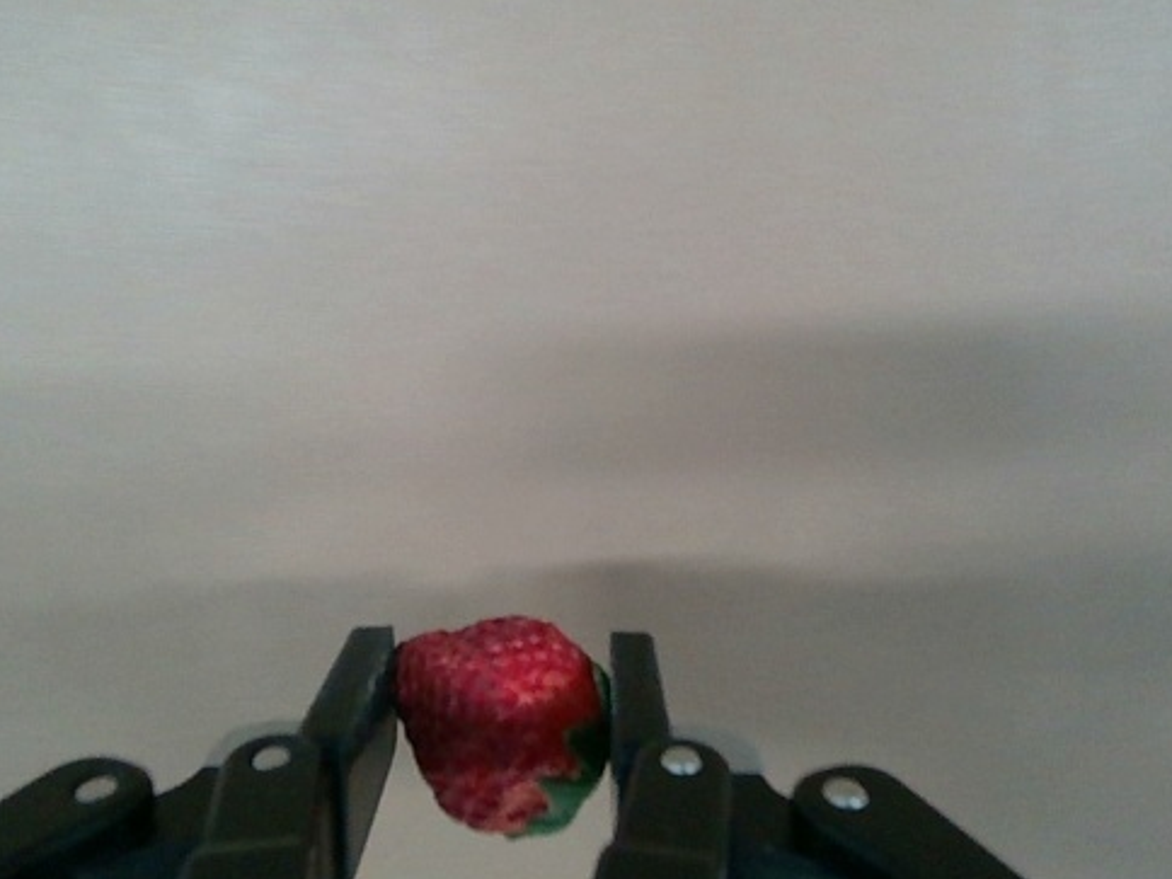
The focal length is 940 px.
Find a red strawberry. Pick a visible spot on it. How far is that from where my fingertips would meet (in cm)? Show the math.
Where the fingertips would meet: pixel (506, 686), depth ≈ 16.4 cm
Red strawberry: pixel (500, 698), depth ≈ 13.5 cm
Ahead = object depth - fingertip depth = 13.5 - 16.4 = -2.9 cm
Right of the fingertips ≈ 0.1 cm
Down from the fingertips ≈ -0.9 cm
Distance = sqrt(ahead^2 + right^2 + down^2) = sqrt((-2.9)^2 + 0.1^2 + (-0.9)^2) = 3.0 cm
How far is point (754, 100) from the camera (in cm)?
20.3
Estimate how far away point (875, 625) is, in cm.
21.7
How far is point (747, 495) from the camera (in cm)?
21.4
